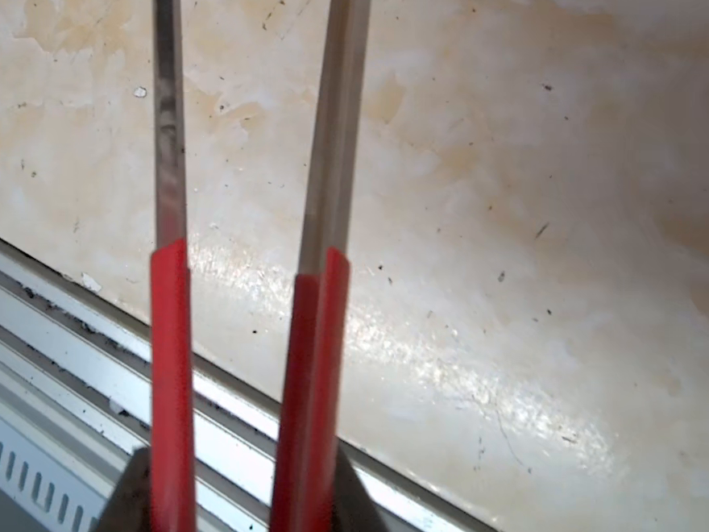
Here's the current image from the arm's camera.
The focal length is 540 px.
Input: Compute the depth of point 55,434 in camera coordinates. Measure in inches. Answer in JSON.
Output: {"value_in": 11.7}
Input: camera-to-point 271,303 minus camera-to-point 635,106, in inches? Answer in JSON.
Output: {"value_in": 1.8}
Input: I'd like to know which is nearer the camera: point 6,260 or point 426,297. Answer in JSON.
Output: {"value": "point 426,297"}
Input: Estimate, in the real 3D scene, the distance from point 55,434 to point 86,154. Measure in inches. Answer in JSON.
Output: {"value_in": 5.9}
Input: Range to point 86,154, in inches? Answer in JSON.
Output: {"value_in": 10.5}
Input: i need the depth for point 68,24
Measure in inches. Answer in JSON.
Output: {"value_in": 10.2}
